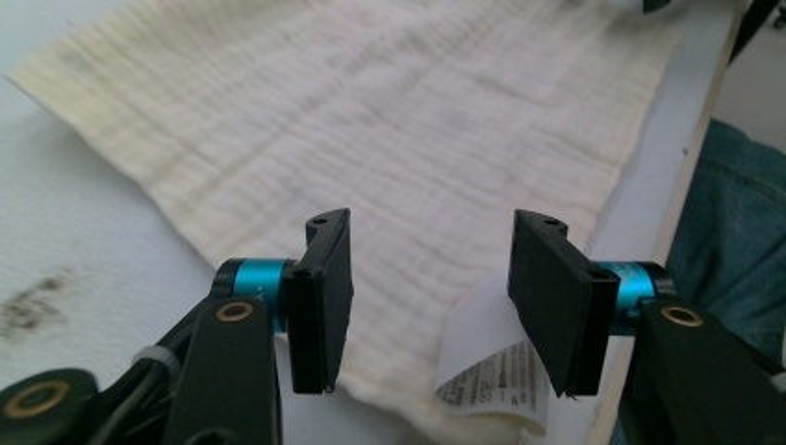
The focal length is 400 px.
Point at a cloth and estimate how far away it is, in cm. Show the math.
Position in the image: (429, 114)
Endpoints: (66, 38), (579, 244)
Size in the image = sqrt((579 - 66)^2 + (244 - 38)^2) = 553 px
Actual size: about 25.0 cm
Distance = focal length * actual size / size in the image = 400 * 25.0 / 553 = 18.1 cm
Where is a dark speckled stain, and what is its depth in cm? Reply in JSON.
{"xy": [28, 312], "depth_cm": 12.8}
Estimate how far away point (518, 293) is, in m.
0.102
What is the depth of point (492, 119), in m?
0.200
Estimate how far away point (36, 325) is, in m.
0.126
